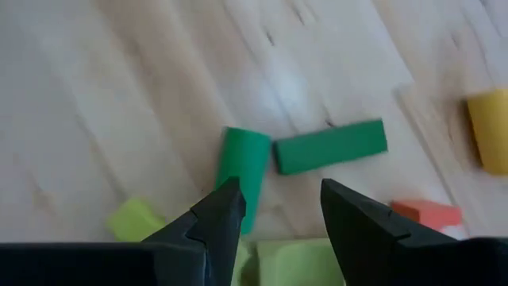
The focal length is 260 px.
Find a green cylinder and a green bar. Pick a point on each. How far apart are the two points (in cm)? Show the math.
Green cylinder: at (246, 146), depth ≈ 15.5 cm
Green bar: at (311, 151), depth ≈ 16.9 cm
Gap across the image ≈ 4.2 cm
Depth gap = 16.9 − 15.5 = 1.4 cm
Straight-line distance = √(gap across the image² + depth gap²) = √(4.2² + 1.4²) = 4.4 cm
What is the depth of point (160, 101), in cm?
17.6
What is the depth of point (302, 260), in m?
0.168
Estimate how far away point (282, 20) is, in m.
0.183
